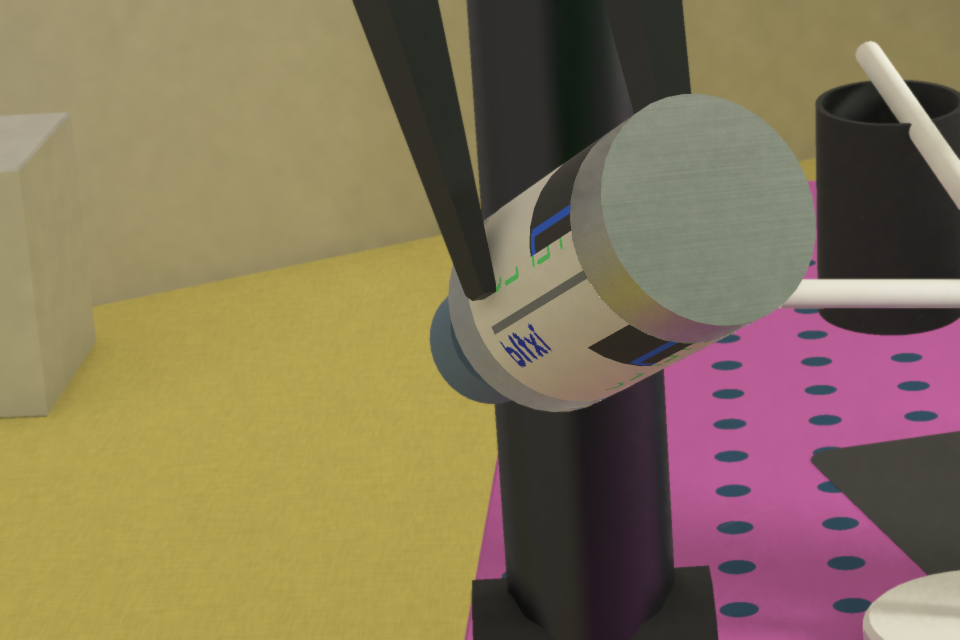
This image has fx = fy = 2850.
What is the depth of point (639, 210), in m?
0.580
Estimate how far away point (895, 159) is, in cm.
135.9
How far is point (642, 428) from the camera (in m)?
1.010
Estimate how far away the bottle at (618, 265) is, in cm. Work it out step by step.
Real size ≈ 4.9 cm
Opposite edges: (554, 170), (681, 359)
Size in the image = √((681 − 554)² + (359 − 170)²) = 228 px
Depth = focal length × real size / size in the image = 2850 × 4.9 / 228 = 61.3 cm
